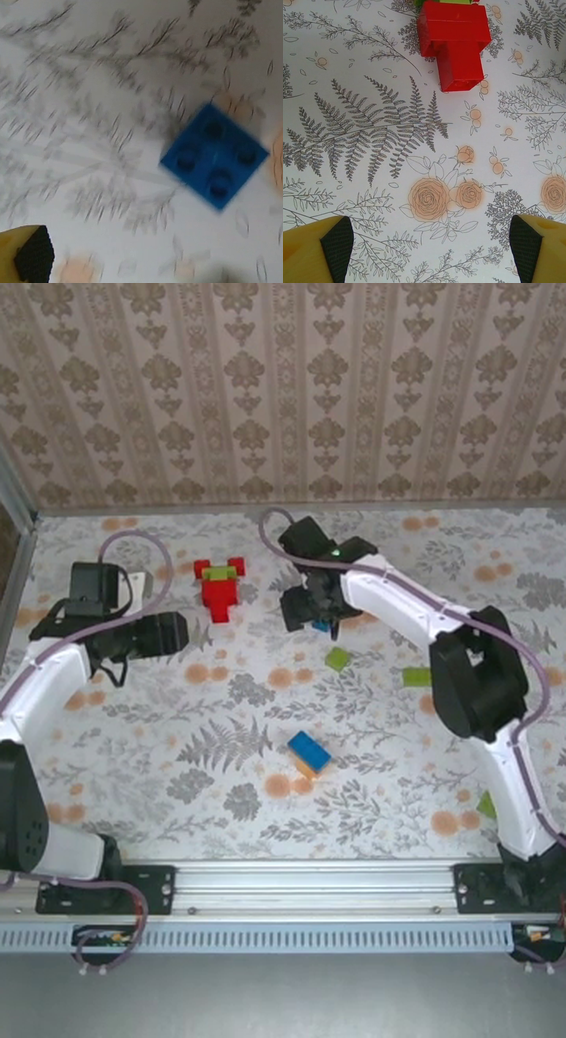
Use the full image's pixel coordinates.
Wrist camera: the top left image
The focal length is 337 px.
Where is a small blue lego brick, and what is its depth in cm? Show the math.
Position in the image: (213, 155)
Endpoints: (182, 131), (246, 183)
Apparent size = sqrt((246 - 182)^2 + (183 - 131)^2) = 82 px
Physical size: about 3.1 cm
Distance = focal length * physical size / apparent size = 337 * 3.1 / 82 = 12.7 cm
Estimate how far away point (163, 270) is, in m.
0.151
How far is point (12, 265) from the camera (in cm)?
7.3
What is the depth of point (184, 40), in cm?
14.4
